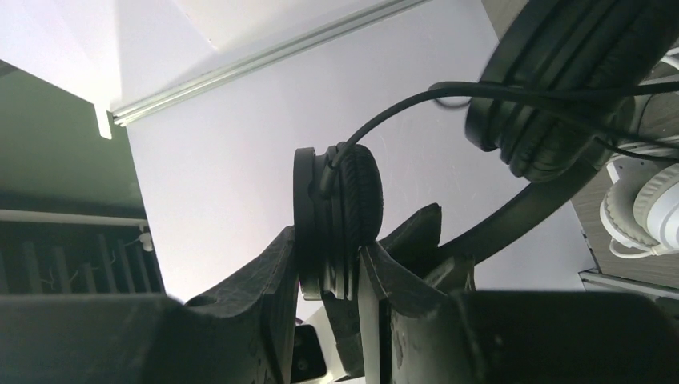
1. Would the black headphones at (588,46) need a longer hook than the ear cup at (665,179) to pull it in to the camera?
no
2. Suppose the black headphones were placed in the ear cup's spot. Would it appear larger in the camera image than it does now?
no
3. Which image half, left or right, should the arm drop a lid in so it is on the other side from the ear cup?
left
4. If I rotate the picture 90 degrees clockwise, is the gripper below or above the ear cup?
above
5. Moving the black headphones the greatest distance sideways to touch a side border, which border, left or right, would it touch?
left
